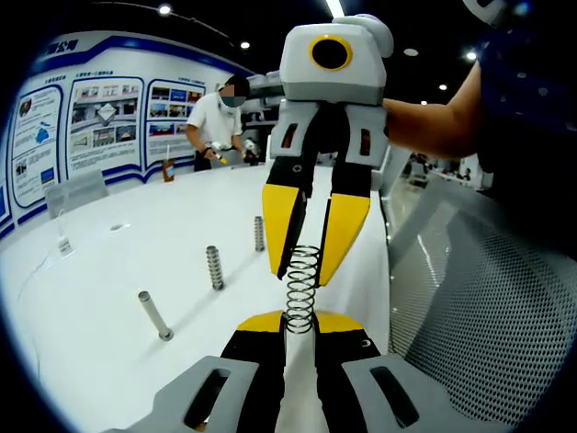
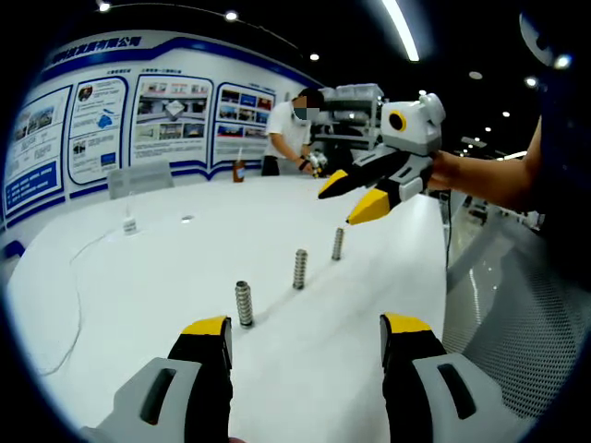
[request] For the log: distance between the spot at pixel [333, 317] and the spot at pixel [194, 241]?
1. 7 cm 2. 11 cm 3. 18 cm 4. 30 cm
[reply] 4. 30 cm
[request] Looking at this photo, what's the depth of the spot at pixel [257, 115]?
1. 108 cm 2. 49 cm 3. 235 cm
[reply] 3. 235 cm
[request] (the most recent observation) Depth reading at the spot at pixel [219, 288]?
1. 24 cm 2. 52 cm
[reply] 1. 24 cm
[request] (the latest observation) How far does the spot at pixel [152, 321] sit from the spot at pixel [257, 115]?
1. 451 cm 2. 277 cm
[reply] 2. 277 cm
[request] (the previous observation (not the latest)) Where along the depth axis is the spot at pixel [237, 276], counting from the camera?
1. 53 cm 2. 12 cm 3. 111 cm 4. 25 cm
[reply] 4. 25 cm
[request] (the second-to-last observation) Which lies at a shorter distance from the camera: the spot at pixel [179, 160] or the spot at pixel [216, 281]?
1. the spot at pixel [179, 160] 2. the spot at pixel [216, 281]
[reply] 2. the spot at pixel [216, 281]
